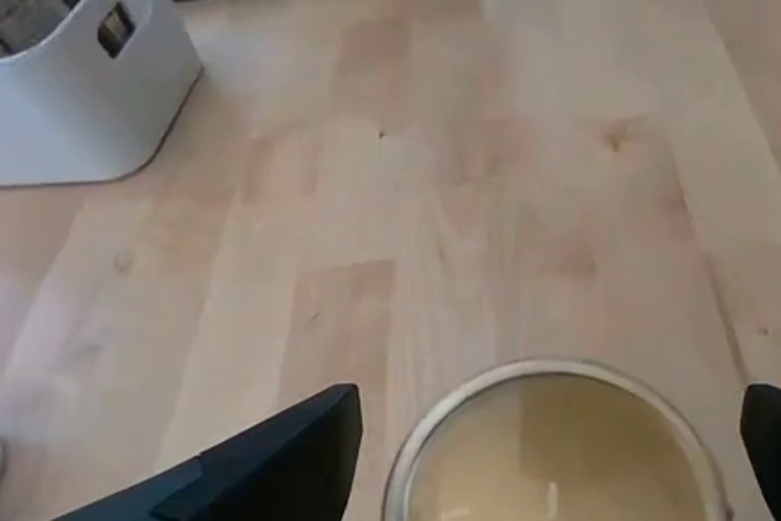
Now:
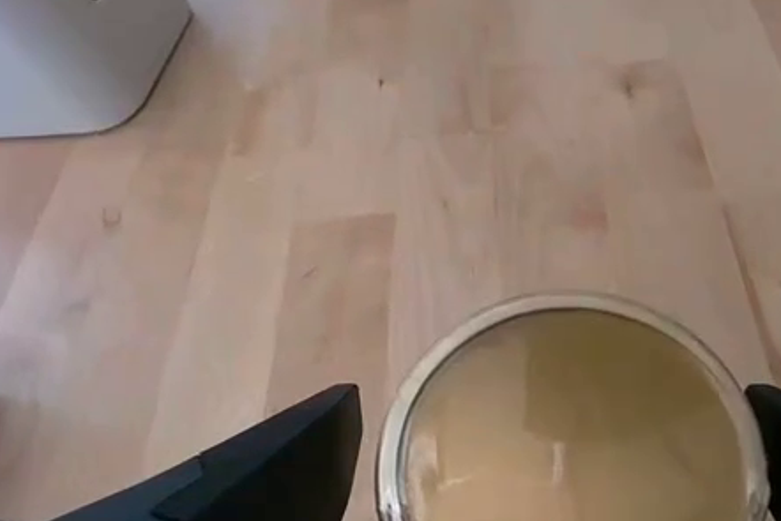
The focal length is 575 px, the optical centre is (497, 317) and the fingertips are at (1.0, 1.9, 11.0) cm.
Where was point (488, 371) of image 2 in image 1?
[485, 427]
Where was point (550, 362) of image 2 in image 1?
[541, 419]
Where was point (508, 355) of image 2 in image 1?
[503, 412]
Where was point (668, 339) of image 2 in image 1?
[642, 403]
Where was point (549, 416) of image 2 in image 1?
[540, 468]
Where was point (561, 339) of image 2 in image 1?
[550, 399]
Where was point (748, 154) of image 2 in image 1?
[728, 207]
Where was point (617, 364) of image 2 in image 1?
[596, 425]
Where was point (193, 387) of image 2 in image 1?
[200, 427]
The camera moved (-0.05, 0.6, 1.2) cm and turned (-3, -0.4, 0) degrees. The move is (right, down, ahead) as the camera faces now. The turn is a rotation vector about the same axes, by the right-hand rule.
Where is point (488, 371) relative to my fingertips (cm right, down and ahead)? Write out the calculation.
In image 1: (485, 427)
Lens distortion: small
With the camera's turn undone = (485, 427) rotated by (3, 0.4, 0) degrees = (489, 396)
Parallax in y = 396 - 371 = 25 px
Pixels from centre = 396 - 317 = 79 px
Depth = (focal length · move down - pixels from centre · move ahead) / parallax = (575 · 0.6 - 79 · 1.2) / 25 = (345 - 94.8) / 25 = 250.2 / 25 = 10.0 cm
Right of the camera = (x - centre x) · depth / focal length = (488 - 497) · 10.0 / 575 = -0.2 cm
Down from the camera = (y - centre y) · depth / focal length = (371 - 317) · 10.0 / 575 = 0.9 cm
From the fingertips = (right, down, depth) - fingertips = (-0.2, 0.9, 10.0) - (1.0, 1.9, 11.0) = (-1.2, -1.0, -1.0) cm
Between the fingers? maybe
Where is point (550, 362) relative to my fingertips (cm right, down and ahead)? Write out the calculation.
In image 1: (541, 419)
Lens distortion: small
With the camera's turn undone = (541, 419) rotated by (3, 0.4, 0) degrees = (545, 388)
Parallax in y = 388 - 362 = 26 px
Pixels from centre = 388 - 317 = 71 px
Depth = (focal length · move down - pixels from centre · move ahead) / parallax = (575 · 0.6 - 71 · 1.2) / 26 = (345 - 85.2) / 26 = 259.8 / 26 = 10.0 cm
Right of the camera = (x - centre x) · depth / focal length = (550 - 497) · 10.0 / 575 = 0.9 cm
Down from the camera = (y - centre y) · depth / focal length = (362 - 317) · 10.0 / 575 = 0.8 cm
From the fingertips = (right, down, depth) - fingertips = (0.9, 0.8, 10.0) - (1.0, 1.9, 11.0) = (-0.1, -1.1, -1.0) cm
Between the fingers? maybe
